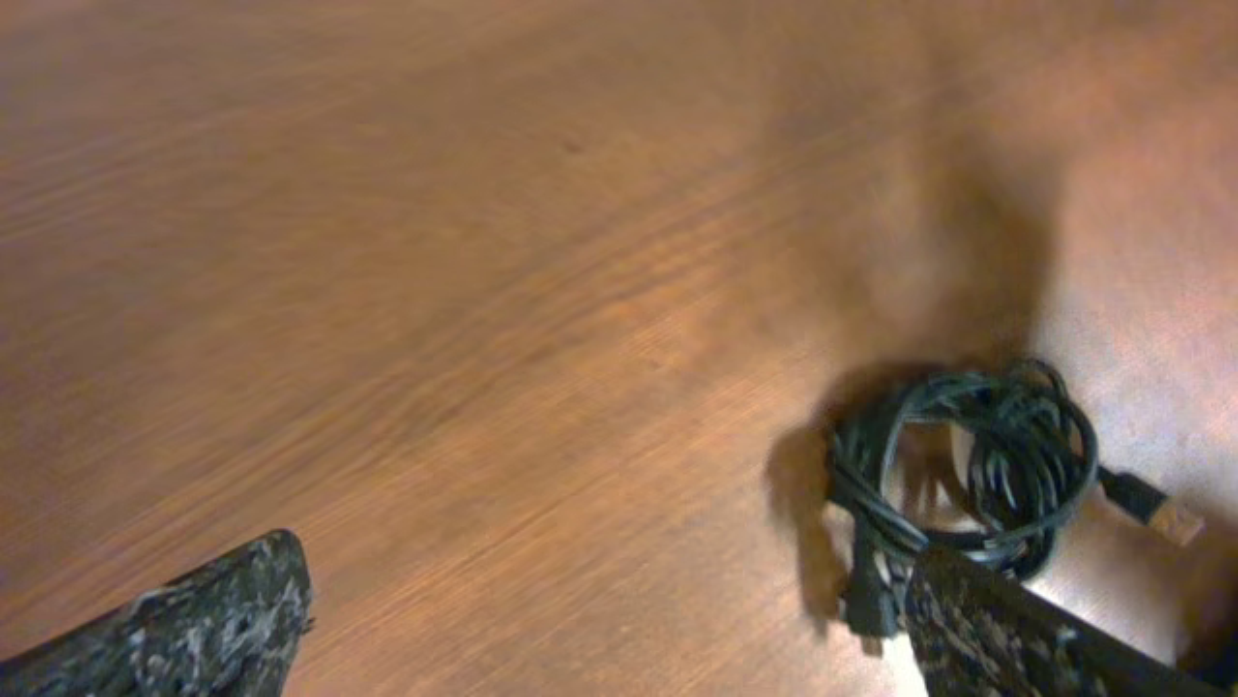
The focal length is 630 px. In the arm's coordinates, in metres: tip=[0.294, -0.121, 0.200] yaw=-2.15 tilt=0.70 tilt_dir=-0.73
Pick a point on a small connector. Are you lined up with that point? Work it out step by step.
Small connector: at (1136, 496)
Spot straight below the gripper: (559, 520)
Offset right in the picture ≈ 0.238 m
Offset up in the picture ≈ 0.013 m
Picture right, in the arm's axes = (cos(yaw), sin(yaw)) = (cos(-2.15), sin(-2.15)) = (-0.547, -0.837)
Picture up, in the arm's axes = (-sin(yaw), cos(yaw)) = (0.837, -0.547)
Move = offset right · picture right + offset up · picture up = 0.238 · (-0.547, -0.837) + 0.013 · (0.837, -0.547) = (-0.119, -0.206) m
Target = tip + move = (0.294, -0.121) + (-0.119, -0.206) = (0.175, -0.327) m
Length of the move = √((-0.119)² + (-0.206)²) = 0.238 m
Lined up (within 0.02 m)? 0.238 ≥ 0.02, so no
